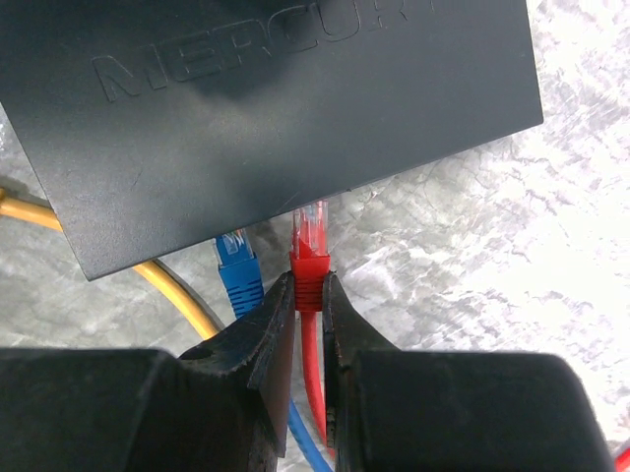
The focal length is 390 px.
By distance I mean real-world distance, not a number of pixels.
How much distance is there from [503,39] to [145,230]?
129 mm

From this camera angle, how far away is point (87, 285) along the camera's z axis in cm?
13.9

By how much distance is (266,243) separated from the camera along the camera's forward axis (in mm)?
150

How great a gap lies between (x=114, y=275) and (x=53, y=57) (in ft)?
0.242

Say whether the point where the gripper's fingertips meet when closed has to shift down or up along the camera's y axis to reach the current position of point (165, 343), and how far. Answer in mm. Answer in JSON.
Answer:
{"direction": "down", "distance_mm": 24}

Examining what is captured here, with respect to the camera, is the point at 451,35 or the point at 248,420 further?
the point at 451,35

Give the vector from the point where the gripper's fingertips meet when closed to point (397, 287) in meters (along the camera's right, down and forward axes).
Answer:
(0.037, 0.005, 0.016)

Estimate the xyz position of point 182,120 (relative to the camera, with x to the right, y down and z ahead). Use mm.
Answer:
(-40, -32, 109)

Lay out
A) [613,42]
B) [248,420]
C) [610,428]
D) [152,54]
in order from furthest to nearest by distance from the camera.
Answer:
[610,428], [613,42], [152,54], [248,420]

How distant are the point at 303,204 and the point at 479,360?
0.094 m

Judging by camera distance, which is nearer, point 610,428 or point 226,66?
point 226,66

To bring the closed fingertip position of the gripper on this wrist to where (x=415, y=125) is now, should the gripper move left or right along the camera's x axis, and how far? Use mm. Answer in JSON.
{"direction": "right", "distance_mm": 36}

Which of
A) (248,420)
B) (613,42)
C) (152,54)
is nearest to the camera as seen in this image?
(248,420)

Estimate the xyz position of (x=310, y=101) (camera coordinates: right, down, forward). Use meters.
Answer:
(-0.004, -0.040, 0.117)

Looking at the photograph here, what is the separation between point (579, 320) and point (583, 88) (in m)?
0.110

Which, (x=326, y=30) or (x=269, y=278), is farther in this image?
(x=269, y=278)

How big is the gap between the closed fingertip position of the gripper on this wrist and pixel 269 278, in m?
0.016

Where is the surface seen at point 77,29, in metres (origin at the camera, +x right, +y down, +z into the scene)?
(-0.063, -0.053, 0.099)

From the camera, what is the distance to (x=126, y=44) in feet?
0.335

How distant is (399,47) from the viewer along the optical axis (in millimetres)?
119

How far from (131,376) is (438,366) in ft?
0.086

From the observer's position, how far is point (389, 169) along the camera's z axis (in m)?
0.127

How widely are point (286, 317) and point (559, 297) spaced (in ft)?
0.474

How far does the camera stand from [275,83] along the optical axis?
0.372ft

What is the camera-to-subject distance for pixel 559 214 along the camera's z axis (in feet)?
0.577

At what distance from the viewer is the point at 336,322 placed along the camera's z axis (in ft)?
0.307

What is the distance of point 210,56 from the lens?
4.24 inches
